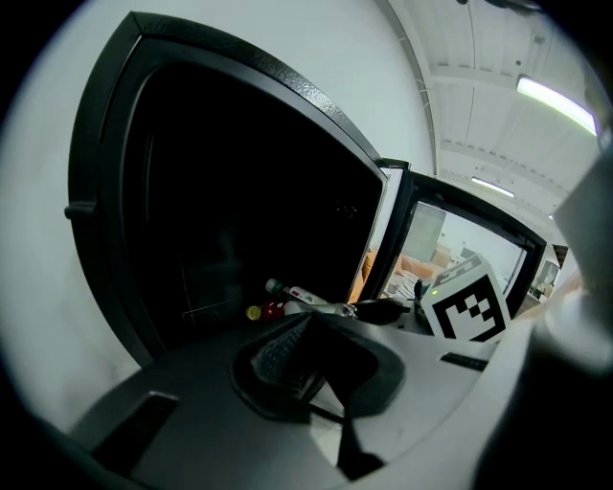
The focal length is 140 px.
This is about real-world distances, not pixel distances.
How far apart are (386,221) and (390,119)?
1117 mm

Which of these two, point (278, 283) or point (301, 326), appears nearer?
point (301, 326)

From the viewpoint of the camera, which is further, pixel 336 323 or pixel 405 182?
pixel 405 182

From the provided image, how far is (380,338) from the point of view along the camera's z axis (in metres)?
0.064

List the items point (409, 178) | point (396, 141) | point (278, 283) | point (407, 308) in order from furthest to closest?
point (396, 141)
point (278, 283)
point (409, 178)
point (407, 308)

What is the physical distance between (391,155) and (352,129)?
118.9 cm

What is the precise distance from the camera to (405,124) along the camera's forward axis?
99.1cm

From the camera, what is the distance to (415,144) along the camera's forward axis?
131.2cm

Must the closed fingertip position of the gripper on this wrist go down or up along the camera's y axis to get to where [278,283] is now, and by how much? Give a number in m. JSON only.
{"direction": "down", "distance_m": 0.055}

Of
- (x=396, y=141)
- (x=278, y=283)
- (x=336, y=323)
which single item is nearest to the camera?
(x=336, y=323)

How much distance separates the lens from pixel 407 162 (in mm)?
210

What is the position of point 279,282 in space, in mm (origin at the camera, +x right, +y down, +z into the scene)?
(-82, 107, 377)

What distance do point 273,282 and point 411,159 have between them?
192.6 centimetres

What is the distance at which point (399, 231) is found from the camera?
0.783ft

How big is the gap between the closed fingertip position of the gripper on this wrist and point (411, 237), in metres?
0.249

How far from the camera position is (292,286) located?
1.291 feet

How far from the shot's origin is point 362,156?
6.52 inches

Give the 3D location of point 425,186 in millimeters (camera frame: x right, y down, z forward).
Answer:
(203, -101, 204)

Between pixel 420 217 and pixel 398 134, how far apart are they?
4.192 feet

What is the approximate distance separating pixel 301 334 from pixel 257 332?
3.1cm

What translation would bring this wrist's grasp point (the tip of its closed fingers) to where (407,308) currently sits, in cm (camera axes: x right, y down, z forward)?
(11.3, 2.8, 4.0)

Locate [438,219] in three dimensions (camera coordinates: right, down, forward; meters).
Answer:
(0.246, -0.046, 0.222)

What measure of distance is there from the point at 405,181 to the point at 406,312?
20.9 cm

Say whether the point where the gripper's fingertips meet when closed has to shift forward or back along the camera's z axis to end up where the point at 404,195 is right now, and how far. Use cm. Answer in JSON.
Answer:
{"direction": "forward", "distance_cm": 10.9}

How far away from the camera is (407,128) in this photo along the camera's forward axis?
3.431 feet

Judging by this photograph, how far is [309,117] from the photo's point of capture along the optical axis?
97 millimetres

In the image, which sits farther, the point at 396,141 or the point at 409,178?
the point at 396,141
